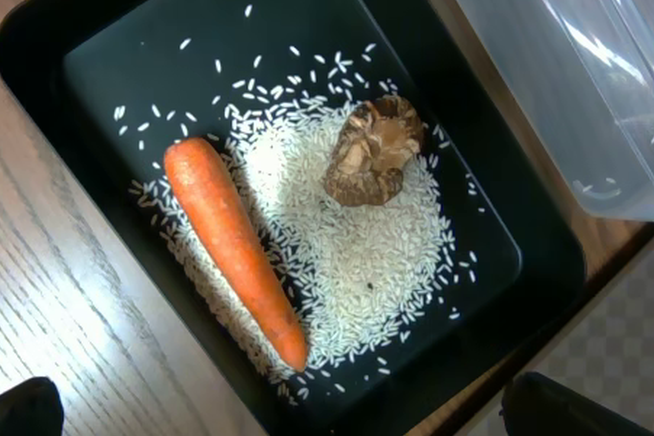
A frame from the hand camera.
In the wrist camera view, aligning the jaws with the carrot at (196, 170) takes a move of 4 cm left and 0 cm up.
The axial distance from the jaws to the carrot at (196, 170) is 15 cm.
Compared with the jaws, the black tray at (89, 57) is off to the left.
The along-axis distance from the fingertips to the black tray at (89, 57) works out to 19 cm.
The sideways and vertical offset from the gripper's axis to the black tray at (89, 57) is 10 cm left and 5 cm up.
